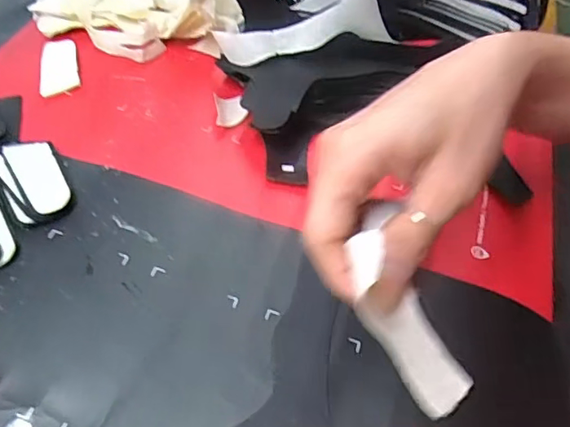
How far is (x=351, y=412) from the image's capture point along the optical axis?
0.275 metres

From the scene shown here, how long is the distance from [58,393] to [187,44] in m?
0.299

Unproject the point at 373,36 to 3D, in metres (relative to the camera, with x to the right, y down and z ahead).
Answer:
(0.068, -0.138, 0.422)

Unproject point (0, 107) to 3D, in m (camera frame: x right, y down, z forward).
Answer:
(-0.213, -0.079, 0.387)

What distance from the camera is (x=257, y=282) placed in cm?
31.8

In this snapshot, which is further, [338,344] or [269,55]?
[269,55]

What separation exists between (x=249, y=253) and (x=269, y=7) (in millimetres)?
194

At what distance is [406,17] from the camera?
0.447 m

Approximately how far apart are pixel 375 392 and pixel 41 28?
15.52 inches

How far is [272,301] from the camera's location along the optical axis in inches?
12.22

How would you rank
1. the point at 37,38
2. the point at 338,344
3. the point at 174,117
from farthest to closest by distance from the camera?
the point at 37,38
the point at 174,117
the point at 338,344

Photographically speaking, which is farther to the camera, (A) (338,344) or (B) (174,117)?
(B) (174,117)

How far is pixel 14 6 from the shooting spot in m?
0.463

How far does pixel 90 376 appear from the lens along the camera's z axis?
0.277 meters

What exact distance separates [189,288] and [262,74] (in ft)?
0.570

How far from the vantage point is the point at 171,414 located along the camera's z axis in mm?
269

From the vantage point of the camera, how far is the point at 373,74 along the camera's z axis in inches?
15.40

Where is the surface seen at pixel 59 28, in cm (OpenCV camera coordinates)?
(-19.5, -16.1, 44.9)

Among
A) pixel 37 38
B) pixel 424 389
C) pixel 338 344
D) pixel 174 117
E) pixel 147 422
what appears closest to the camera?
pixel 424 389

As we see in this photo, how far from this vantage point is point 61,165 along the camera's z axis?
0.355 metres

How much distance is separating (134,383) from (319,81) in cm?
23.2

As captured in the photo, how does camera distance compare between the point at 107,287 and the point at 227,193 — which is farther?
the point at 227,193

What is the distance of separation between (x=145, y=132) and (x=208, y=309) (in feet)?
0.492
